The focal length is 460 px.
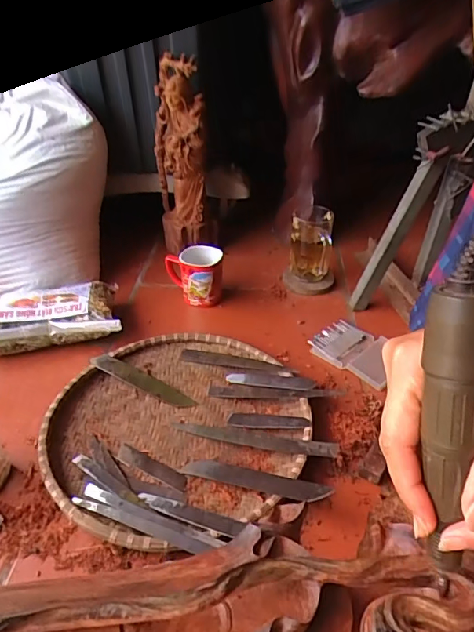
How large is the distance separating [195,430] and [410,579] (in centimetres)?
39.5

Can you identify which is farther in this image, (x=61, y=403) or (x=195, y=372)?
(x=195, y=372)

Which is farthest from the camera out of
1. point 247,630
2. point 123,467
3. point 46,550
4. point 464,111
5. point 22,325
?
point 22,325

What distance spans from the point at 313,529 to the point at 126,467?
0.23 meters

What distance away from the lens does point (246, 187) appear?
1.05 meters

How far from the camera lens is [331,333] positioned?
0.77 m

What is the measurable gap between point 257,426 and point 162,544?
195mm

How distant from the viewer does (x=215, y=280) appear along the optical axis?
2.692 feet

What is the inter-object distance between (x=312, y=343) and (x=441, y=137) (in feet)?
1.14

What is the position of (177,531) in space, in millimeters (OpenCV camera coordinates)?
(-61, 222, 476)

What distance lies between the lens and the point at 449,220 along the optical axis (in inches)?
28.07

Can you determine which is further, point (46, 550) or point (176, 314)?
point (176, 314)

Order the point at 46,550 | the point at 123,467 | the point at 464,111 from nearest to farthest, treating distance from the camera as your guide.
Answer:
the point at 46,550 < the point at 123,467 < the point at 464,111

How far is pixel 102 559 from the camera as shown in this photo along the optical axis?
19.08 inches

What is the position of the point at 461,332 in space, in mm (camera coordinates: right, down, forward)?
(90, 6, 185)

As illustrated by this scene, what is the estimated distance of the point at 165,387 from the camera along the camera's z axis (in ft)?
2.21

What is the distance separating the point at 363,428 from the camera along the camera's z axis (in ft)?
2.02

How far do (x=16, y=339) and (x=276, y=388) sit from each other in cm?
41.8

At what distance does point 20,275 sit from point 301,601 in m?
0.76

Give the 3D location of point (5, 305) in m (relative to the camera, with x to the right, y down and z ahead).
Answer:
(-0.373, -0.017, 0.745)

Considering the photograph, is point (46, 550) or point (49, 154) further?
point (49, 154)

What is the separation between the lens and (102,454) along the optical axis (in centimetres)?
57.9

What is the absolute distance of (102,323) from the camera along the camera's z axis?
2.413ft
